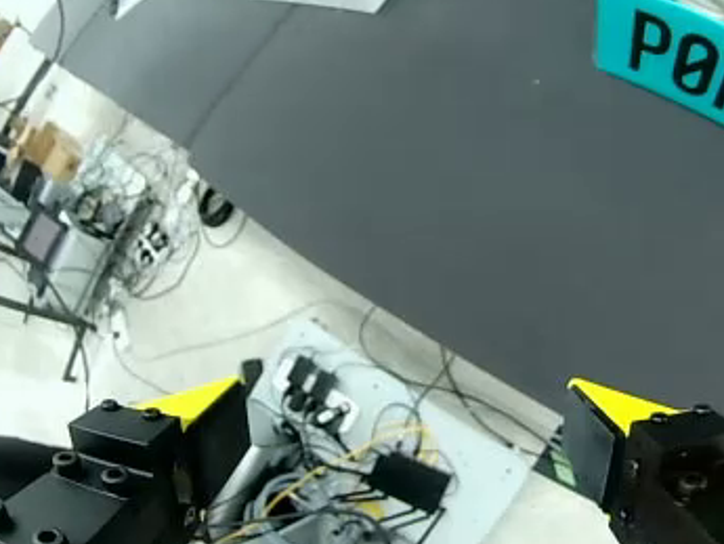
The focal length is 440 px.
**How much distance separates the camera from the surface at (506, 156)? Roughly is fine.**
51 cm

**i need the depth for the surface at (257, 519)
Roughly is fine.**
97 cm

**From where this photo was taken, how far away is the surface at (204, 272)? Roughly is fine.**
169 cm

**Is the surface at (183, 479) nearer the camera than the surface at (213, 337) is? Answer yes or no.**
Yes

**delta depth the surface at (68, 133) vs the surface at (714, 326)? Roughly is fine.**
217 cm

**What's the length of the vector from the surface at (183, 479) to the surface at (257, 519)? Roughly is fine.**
107 cm

